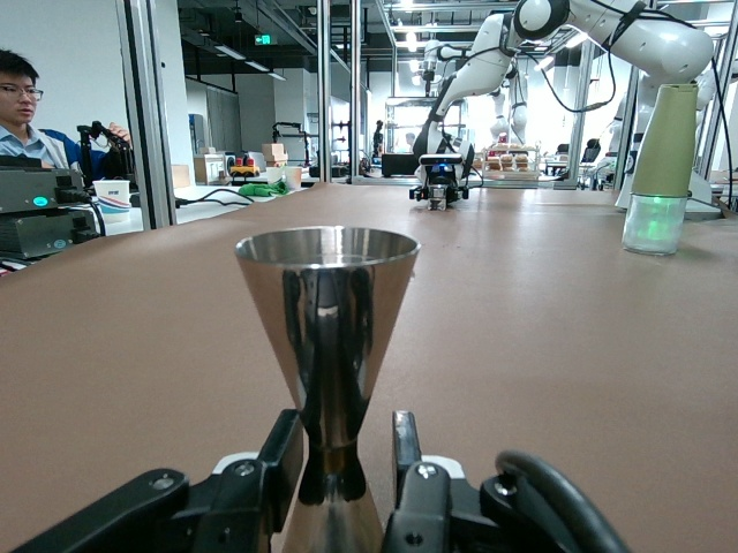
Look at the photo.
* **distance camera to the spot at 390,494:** 18.9 cm
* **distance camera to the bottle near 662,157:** 61.3 cm
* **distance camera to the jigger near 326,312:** 10.4 cm
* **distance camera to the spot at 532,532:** 9.4 cm
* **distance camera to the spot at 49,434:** 22.5 cm
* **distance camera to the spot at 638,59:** 94.9 cm
